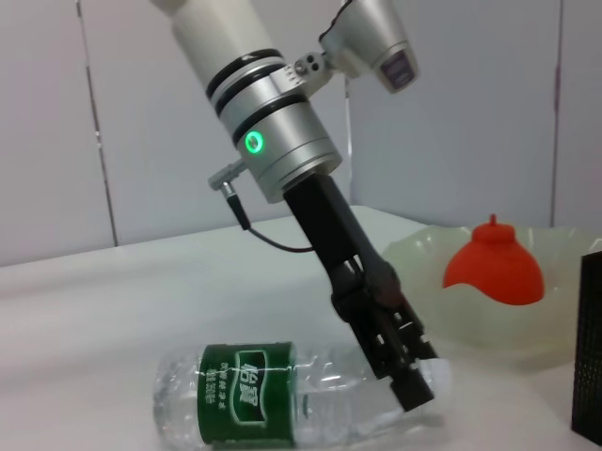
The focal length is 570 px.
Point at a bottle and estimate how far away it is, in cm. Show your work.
Position in the image: (281, 399)
Opposite edges: (154, 399), (449, 391)
Span in the image = sqrt((449 - 154)**2 + (399 - 391)**2) = 295 px
Actual span ~ 17.7 cm
Distance from the camera = focal length * actual span / span in the image = 570 * 17.7 / 295 = 34.2 cm
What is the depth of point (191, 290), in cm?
65.4
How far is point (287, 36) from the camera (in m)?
0.902
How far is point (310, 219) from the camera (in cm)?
34.2
